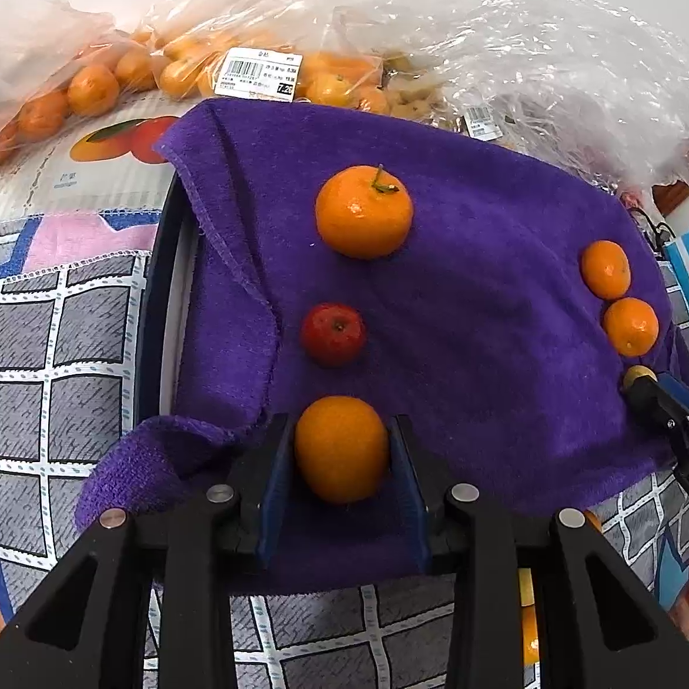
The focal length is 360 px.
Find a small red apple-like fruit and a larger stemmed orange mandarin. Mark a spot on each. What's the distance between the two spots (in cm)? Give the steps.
Small red apple-like fruit: pixel (333, 334), depth: about 13.0 cm
Larger stemmed orange mandarin: pixel (363, 211), depth: about 14.0 cm
Offset in the image plane: about 5.1 cm
Depth offset = 14.0 - 13.0 = 1.0 cm
Distance = sqrt(offset in the image plane^2 + depth offset^2) = sqrt(5.1^2 + 1.0^2) = 5.2 cm
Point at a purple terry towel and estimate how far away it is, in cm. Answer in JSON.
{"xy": [494, 336], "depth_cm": 17.0}
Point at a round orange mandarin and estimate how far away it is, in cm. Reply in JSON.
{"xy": [341, 447], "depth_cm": 10.3}
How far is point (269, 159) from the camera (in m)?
0.165
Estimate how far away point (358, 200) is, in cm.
14.0
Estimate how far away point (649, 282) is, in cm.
20.6
